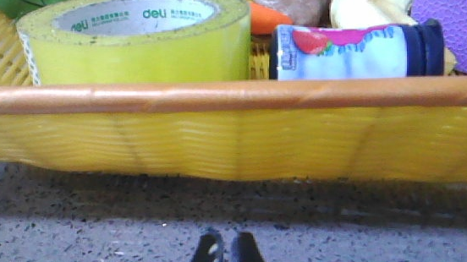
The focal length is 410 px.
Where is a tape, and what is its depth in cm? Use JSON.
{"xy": [167, 35], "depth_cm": 17.0}
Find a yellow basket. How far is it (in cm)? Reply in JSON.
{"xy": [415, 129], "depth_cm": 13.8}
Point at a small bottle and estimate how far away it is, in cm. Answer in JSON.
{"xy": [383, 51], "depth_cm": 19.8}
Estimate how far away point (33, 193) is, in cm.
19.6
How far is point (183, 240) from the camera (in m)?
0.17
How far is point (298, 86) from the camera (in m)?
0.13
